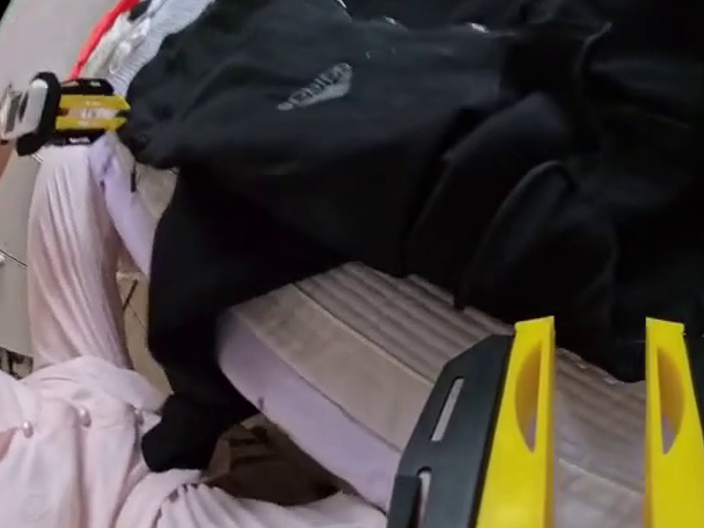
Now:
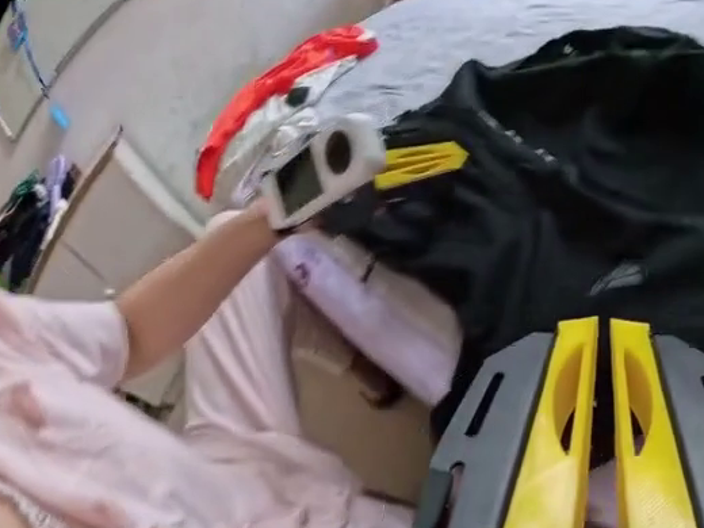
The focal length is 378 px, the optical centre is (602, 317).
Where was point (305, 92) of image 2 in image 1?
[147, 3]
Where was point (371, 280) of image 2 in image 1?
[138, 184]
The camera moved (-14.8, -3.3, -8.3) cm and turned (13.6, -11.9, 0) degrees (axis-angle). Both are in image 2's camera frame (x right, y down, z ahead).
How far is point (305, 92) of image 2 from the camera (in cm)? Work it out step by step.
Same point in image 1: (147, 3)
Lens distortion: too large to triangulate
Depth: about 55.6 cm
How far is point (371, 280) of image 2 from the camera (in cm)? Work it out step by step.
Same point in image 1: (138, 184)
Lens distortion: too large to triangulate
Depth: about 36.9 cm
